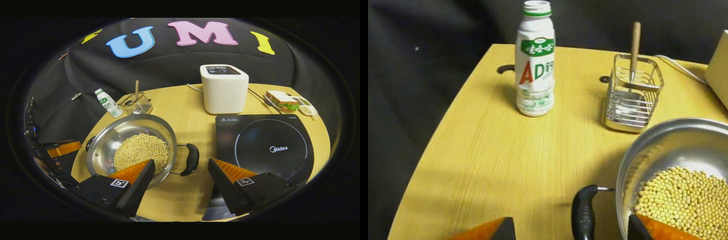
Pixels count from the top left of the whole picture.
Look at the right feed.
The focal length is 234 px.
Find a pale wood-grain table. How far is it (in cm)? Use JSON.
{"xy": [483, 167], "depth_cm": 29.0}
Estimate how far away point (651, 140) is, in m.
0.269
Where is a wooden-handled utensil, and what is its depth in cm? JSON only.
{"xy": [635, 50], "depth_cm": 38.0}
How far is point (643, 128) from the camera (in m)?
0.361
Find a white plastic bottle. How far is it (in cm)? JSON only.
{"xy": [535, 59], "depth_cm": 31.6}
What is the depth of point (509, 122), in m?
0.365
